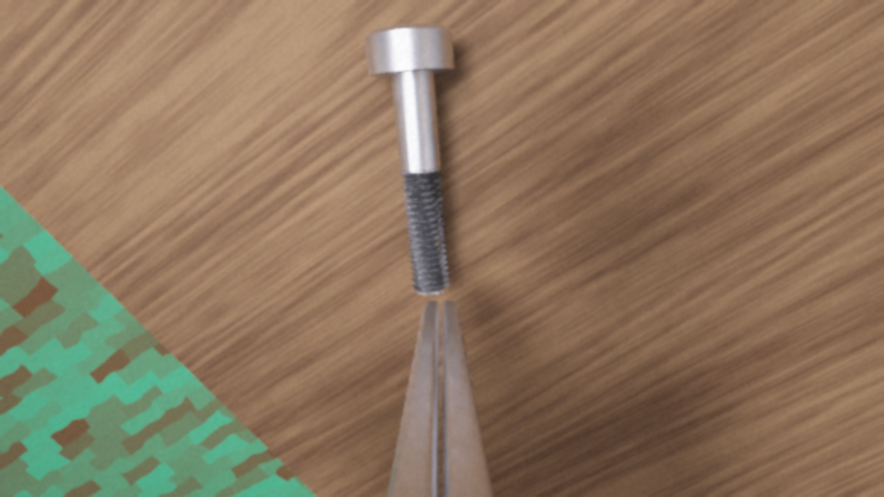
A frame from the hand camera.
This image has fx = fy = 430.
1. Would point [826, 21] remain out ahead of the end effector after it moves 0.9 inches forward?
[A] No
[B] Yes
B
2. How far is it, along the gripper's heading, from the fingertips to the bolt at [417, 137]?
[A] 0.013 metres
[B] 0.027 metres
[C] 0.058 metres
B
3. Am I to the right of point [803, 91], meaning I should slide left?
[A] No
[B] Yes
A
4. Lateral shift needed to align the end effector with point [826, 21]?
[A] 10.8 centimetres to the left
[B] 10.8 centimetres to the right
B
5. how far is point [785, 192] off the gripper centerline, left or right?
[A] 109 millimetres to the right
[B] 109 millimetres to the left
A
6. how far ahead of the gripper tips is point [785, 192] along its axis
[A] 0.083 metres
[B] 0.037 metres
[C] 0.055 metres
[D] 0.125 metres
B
